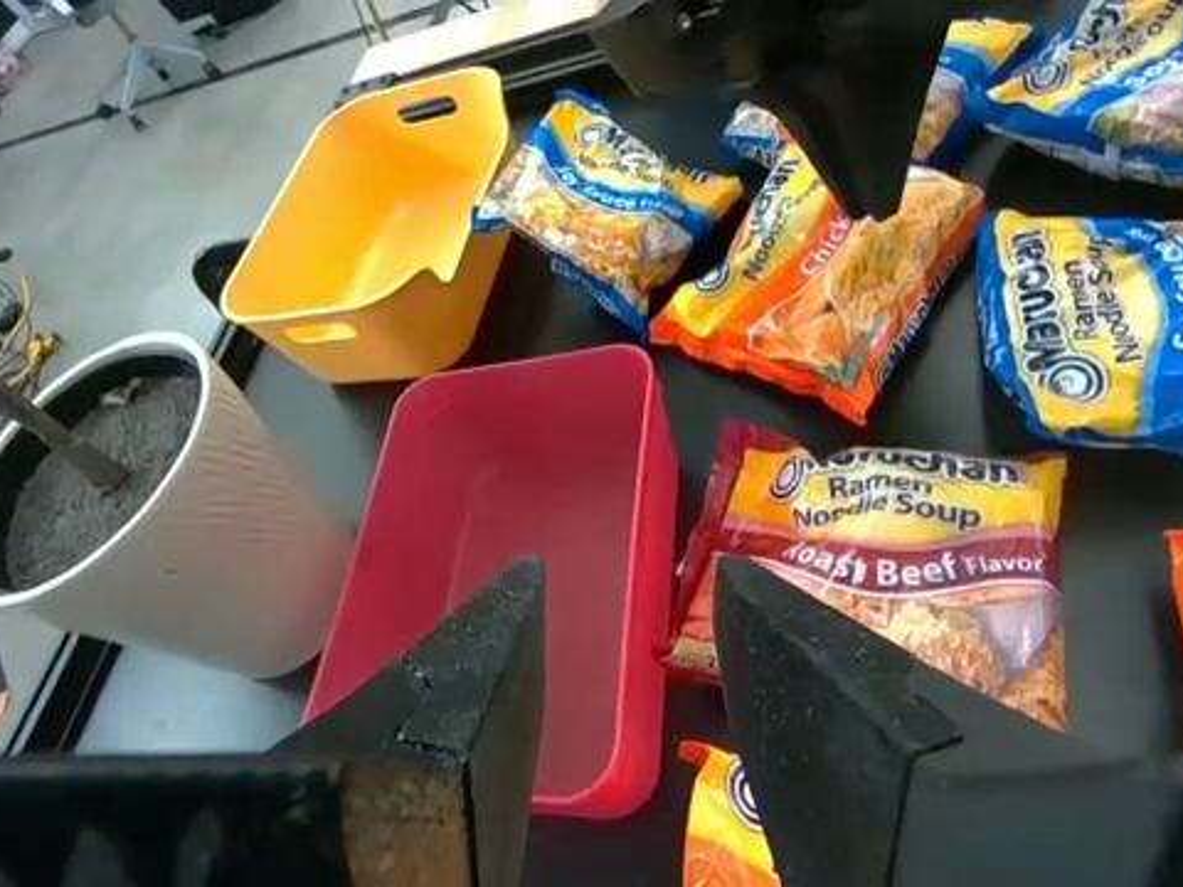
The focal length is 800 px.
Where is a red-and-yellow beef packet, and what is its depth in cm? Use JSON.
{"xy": [886, 555], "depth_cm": 27.4}
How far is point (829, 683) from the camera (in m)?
0.070
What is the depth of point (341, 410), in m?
0.502
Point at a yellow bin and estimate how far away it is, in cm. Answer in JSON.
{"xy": [368, 222], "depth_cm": 57.5}
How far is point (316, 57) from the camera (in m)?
3.131
